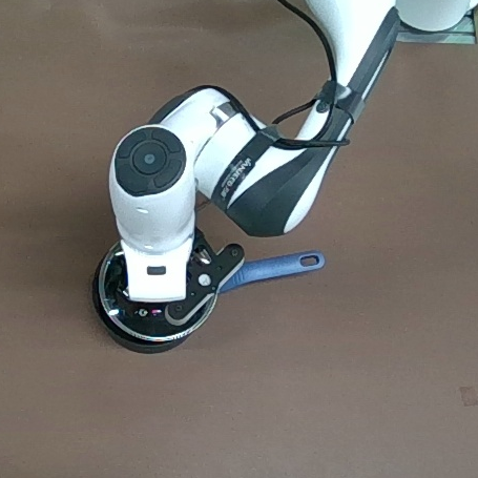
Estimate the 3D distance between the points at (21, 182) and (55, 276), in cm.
18.0
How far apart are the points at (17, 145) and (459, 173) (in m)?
0.755
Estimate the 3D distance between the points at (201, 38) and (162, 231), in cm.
66.4
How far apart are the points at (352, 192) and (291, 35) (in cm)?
32.2
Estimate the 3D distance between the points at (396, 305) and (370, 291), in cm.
4.6
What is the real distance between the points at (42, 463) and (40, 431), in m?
0.047
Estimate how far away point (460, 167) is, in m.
1.164
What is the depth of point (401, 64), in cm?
122.4
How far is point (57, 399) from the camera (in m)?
1.040
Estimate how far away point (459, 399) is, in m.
1.039
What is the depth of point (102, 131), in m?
1.186
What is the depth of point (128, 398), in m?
1.041
